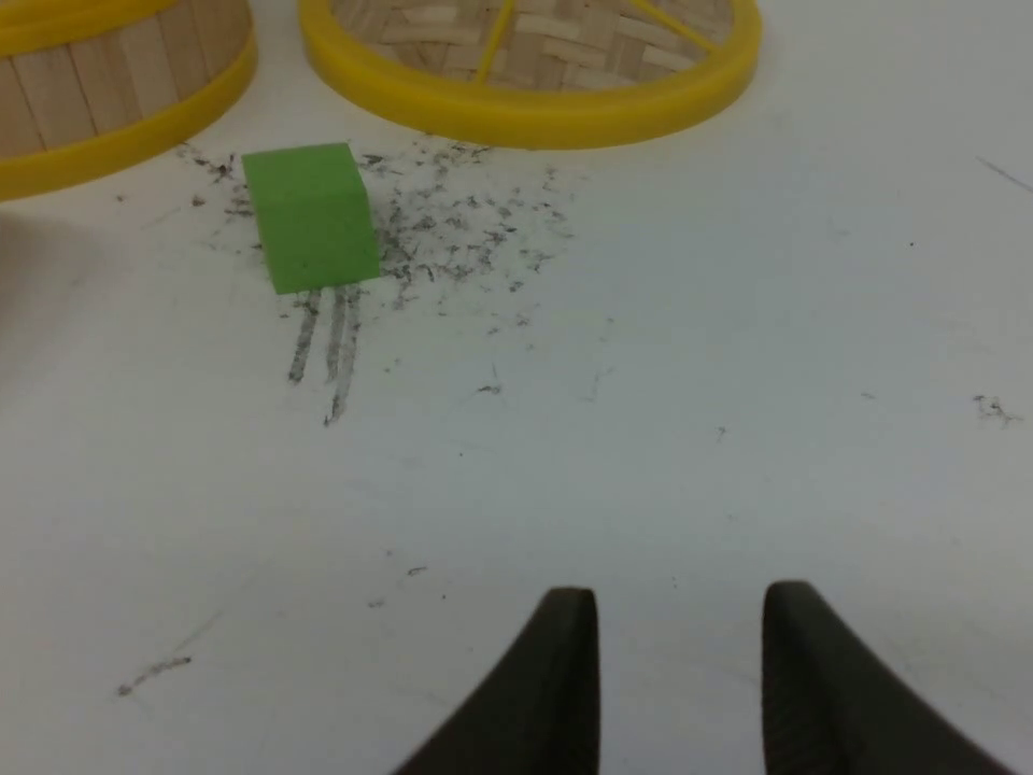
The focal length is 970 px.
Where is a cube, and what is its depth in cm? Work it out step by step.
Position in the image: (311, 206)
Opposite edges: (297, 148), (329, 285)
Span in pixels = √((329 − 297)² + (285 − 148)²) = 141 px
Real span ≈ 4.6 cm
Depth = focal length × real span / span in pixels = 970 × 4.6 / 141 = 31.6 cm
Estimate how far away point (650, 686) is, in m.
0.235
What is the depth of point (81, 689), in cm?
22.4
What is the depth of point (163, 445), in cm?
27.9
